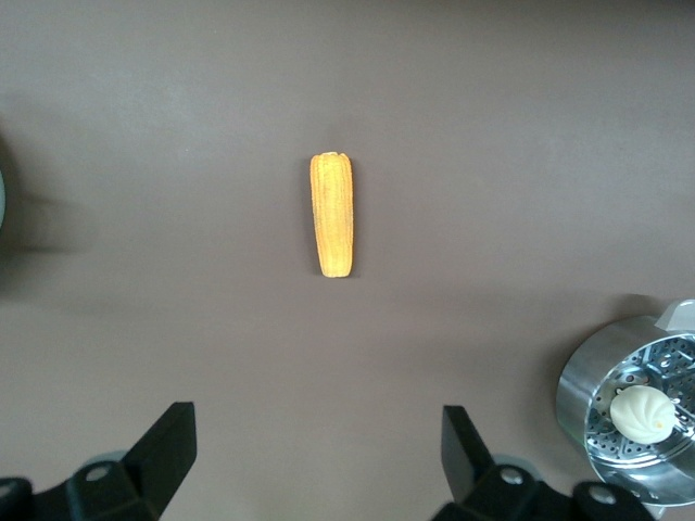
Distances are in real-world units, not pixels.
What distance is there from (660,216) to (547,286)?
173 mm

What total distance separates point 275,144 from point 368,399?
0.372 metres

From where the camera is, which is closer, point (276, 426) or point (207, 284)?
point (207, 284)

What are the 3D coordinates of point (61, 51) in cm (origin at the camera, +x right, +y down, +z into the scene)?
(-35.4, -25.8, 51.0)

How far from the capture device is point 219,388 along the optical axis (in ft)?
1.943

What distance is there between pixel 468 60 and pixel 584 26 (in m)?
0.147

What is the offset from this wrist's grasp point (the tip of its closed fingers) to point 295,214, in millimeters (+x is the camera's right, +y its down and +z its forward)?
(-60, -122, 386)

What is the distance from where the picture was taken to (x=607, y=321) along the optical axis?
0.581 metres

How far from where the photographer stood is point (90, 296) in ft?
1.856

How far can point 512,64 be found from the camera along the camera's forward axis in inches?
20.41

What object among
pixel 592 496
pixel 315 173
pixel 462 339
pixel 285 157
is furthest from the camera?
pixel 462 339

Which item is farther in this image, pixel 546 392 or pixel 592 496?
pixel 546 392

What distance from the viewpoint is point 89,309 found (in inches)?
22.41

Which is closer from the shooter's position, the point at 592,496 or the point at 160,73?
the point at 592,496

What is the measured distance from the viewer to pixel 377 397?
0.598 m

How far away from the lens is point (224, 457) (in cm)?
61.2

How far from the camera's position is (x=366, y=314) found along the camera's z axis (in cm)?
57.5

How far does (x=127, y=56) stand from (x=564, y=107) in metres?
0.548

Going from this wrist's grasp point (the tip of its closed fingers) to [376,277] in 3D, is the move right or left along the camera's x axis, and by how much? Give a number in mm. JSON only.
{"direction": "right", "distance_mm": 46}

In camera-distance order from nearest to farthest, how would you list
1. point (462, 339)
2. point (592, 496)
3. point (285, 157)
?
point (592, 496), point (285, 157), point (462, 339)

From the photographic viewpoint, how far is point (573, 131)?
53.4 centimetres

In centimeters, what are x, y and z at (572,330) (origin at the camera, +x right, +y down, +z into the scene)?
(31.0, 9.5, 58.3)

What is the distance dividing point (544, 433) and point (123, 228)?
2.156 ft

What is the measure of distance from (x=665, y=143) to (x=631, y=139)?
0.148 feet

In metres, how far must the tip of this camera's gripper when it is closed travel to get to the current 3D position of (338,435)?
0.484

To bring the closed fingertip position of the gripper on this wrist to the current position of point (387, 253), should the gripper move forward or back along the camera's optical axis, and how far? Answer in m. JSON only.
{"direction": "forward", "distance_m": 0.397}

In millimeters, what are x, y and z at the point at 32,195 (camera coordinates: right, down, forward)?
(-414, -86, 541)
